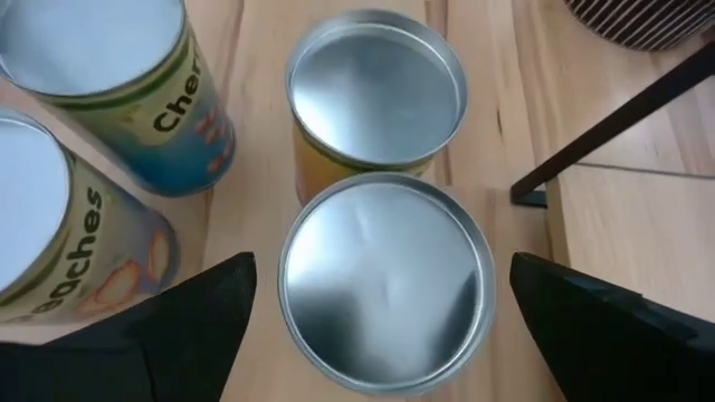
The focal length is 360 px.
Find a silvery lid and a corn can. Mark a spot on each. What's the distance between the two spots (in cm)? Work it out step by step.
Silvery lid: pixel (385, 277), depth ≈ 11.0 cm
Corn can: pixel (375, 82), depth ≈ 13.5 cm
Gap across the image ≈ 6.8 cm
Depth gap = 13.5 - 11.0 = 2.5 cm
Total distance = √(gap across the image² + depth gap²) = √(6.8² + 2.5²) = 7.2 cm
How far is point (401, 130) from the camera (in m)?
0.129
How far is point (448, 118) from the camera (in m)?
0.133
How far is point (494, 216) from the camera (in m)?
0.228
